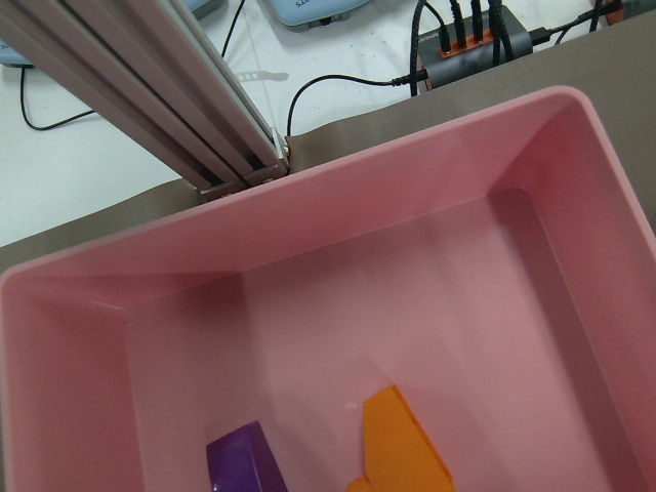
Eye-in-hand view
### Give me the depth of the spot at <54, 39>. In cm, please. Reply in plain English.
The range from the camera to the spot at <54, 39> is 19.2 centimetres.

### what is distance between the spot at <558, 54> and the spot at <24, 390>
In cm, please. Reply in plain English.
Between the spot at <558, 54> and the spot at <24, 390>, the distance is 39.8 centimetres.

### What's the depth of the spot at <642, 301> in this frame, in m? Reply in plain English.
From where the picture was taken, the spot at <642, 301> is about 0.215 metres away.

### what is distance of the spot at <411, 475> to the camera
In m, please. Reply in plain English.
The distance between the lens and the spot at <411, 475> is 0.257 metres.

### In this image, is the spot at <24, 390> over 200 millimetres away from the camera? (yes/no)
yes

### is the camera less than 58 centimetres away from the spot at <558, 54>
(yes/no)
yes

